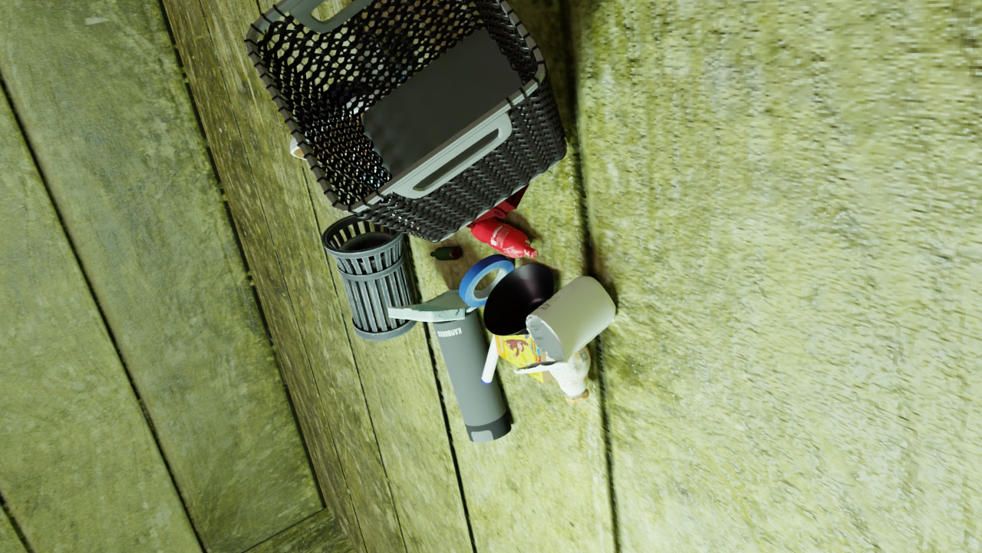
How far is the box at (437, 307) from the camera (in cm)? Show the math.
Opposite edges: (393, 318), (475, 307)
Physical size across the line of sight ≈ 14.3 cm
Size in the image = sqrt((475 - 393)^2 + (318 - 307)^2) = 83 px
Focal length ≈ 700 px
Depth = focal length * physical size / size in the image = 700 * 14.3 / 83 = 120.6 cm
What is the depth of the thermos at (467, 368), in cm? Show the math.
Opposite edges: (455, 320), (492, 440)
Physical size across the line of sight ≈ 22.9 cm
Size in the image = sqrt((492 - 455)^2 + (440 - 320)^2) = 126 px
Depth = focal length * physical size / size in the image = 700 * 22.9 / 126 = 127.2 cm
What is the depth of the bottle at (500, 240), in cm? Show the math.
Opposite edges: (475, 223), (536, 256)
Physical size across the line of sight ≈ 10.4 cm
Size in the image = sqrt((536 - 475)^2 + (256 - 223)^2) = 69 px
Depth = focal length * physical size / size in the image = 700 * 10.4 / 69 = 105.5 cm
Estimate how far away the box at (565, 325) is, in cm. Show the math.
Opposite edges: (515, 372), (608, 294)
Physical size across the line of sight ≈ 15.6 cm
Size in the image = sqrt((608 - 515)^2 + (372 - 294)^2) = 121 px
Depth = focal length * physical size / size in the image = 700 * 15.6 / 121 = 90.2 cm
